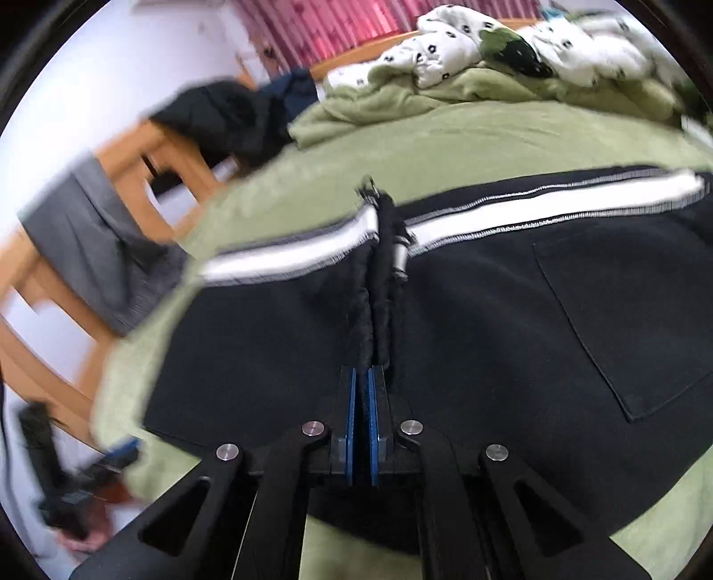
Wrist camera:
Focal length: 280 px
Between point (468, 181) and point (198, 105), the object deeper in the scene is point (198, 105).
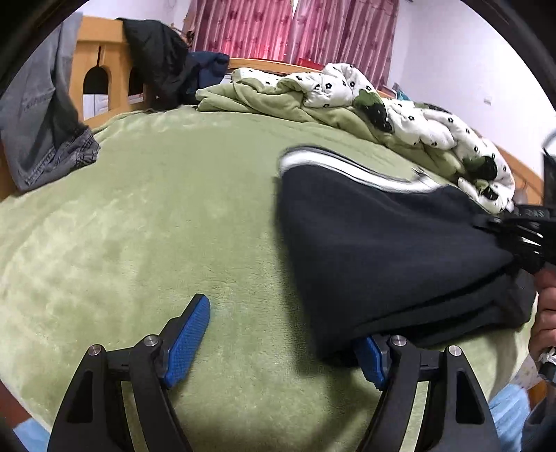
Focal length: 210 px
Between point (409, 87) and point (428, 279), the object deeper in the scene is point (409, 87).
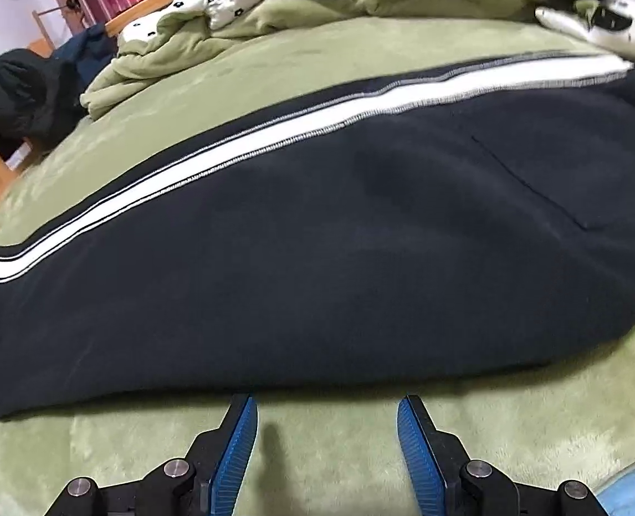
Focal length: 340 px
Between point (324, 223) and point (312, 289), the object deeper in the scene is point (324, 223).
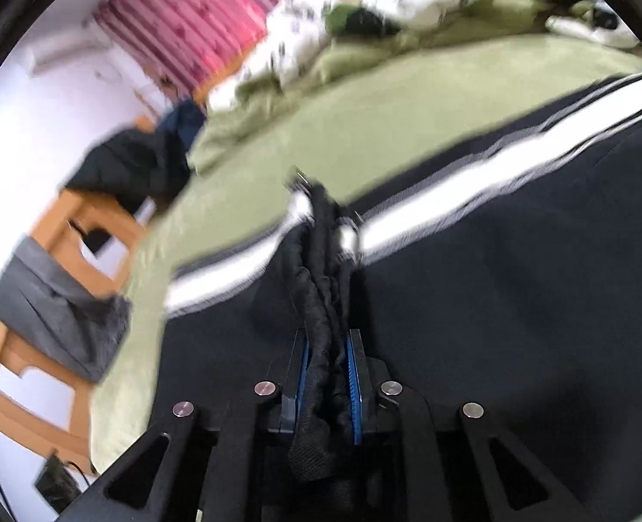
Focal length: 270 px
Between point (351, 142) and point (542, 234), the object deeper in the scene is point (351, 142).
